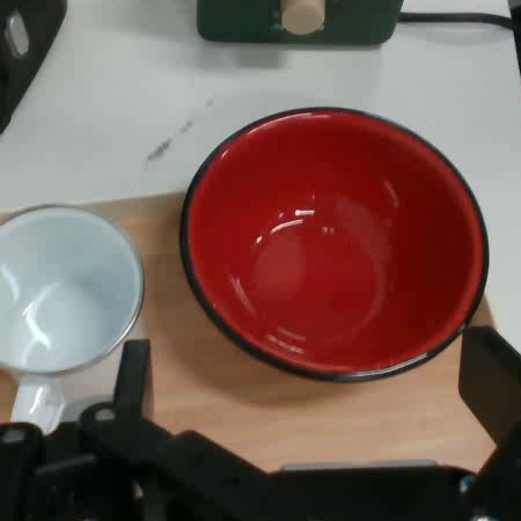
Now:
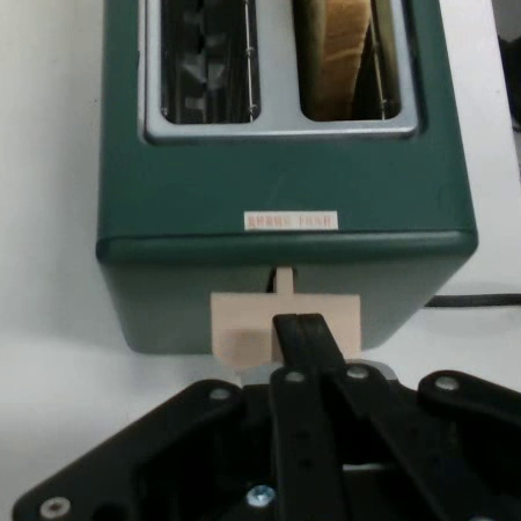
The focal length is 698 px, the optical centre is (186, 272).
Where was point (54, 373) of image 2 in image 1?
[141, 52]
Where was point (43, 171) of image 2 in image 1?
out of view
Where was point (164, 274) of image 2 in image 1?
out of view
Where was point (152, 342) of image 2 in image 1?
[221, 8]
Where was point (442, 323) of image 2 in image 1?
[436, 36]
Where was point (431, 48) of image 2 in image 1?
out of view
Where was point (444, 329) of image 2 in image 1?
[437, 39]
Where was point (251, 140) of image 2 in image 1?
out of view
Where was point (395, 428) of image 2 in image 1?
on the gripper
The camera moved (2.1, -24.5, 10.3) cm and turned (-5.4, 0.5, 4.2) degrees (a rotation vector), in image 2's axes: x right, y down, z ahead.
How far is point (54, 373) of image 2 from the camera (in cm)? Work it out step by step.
Same point in image 1: (141, 52)
Lens distortion: small
Corrected for the turn = (141, 52) rotated by (5.4, -0.5, -4.2) degrees = (114, -19)
Shift in y = -19 - 373 = -392 px
Pixels from centre = -19 - 272 = -291 px
Depth = (focal length * move down - pixels from centre * move ahead) / shift = (698 * (-24.5) - (-291) * 10.3) / (-392) = (-17101 - (-2997.3)) / (-392) = -14103.7 / (-392) = 36.0 cm
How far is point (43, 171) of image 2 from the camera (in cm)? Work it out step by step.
Same point in image 1: out of view, so can't triangulate
Depth by eye: about 40.8 cm
